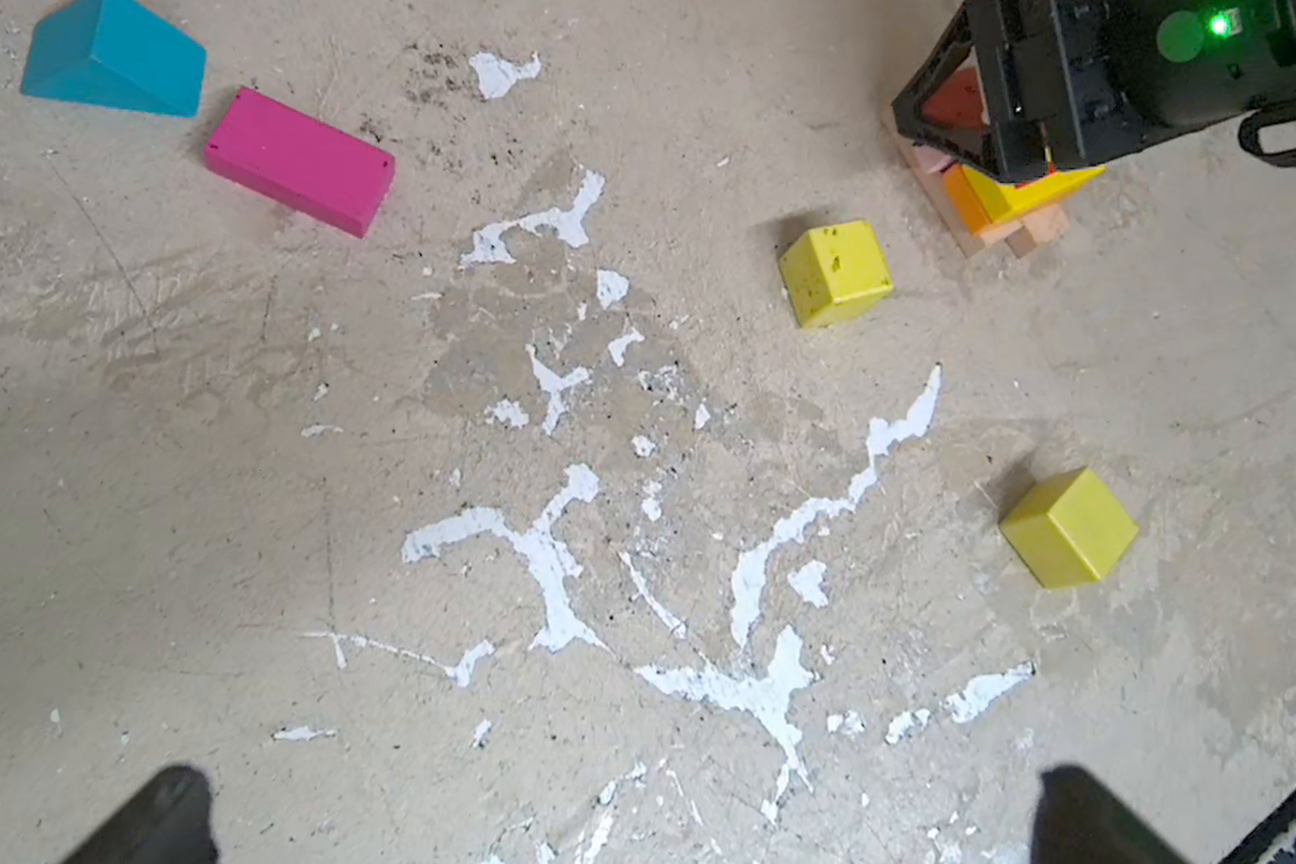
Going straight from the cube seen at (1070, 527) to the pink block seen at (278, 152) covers 32.1 cm.
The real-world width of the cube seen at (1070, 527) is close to 4.2 cm.
